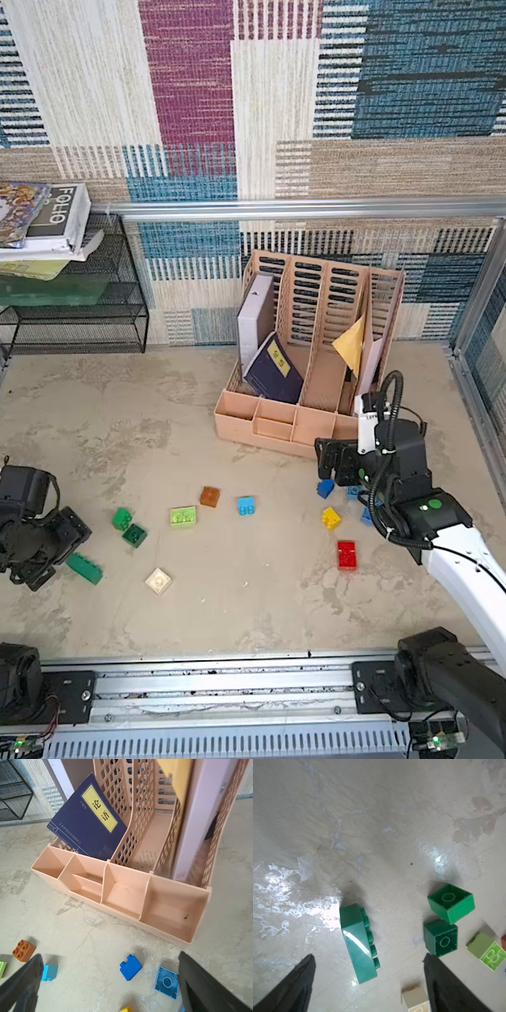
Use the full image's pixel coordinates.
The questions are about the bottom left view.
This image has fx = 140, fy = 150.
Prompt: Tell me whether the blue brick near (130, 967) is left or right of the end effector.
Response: Right

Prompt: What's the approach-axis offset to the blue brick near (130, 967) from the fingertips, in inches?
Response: ~3 in

